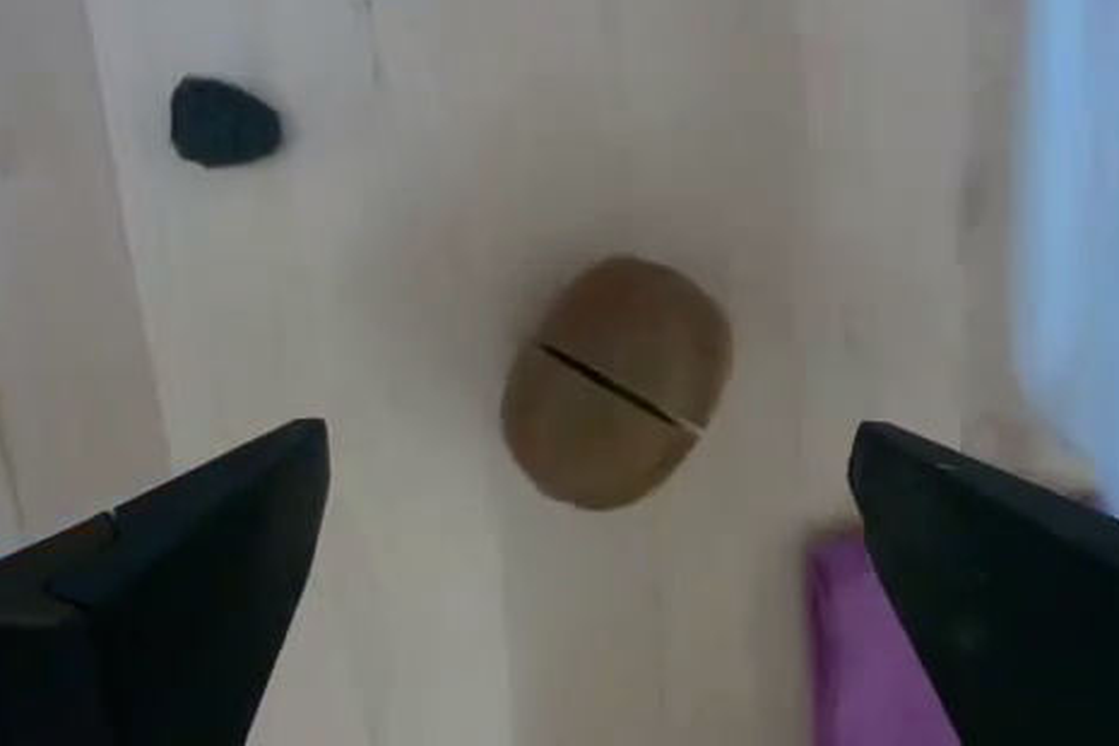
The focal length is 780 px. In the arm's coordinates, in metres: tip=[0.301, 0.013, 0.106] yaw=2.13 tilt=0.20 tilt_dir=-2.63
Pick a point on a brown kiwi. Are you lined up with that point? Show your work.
Brown kiwi: pixel (622, 369)
Going straight down, the gripper lands at: (565, 355)
Offset right in the image ≈ 0.013 m
Offset up in the image ≈ -0.002 m
Image right, in the arm's axes = (cos(yaw), sin(yaw)) = (cos(2.13), sin(2.13)) = (-0.531, 0.848)
Image up, in the arm's axes = (-sin(yaw), cos(yaw)) = (-0.848, -0.531)
Move = offset right · image right + offset up · image up = 0.013 · (-0.531, 0.848) + (-0.002) · (-0.848, -0.531) = (-0.005, 0.012) m
Target = tip + move = (0.301, 0.013) + (-0.005, 0.012) = (0.296, 0.025) m
Length of the move = √((-0.005)² + 0.012²) = 0.013 m
Lined up (within 0.02 m)? 0.013 < 0.02, so yes
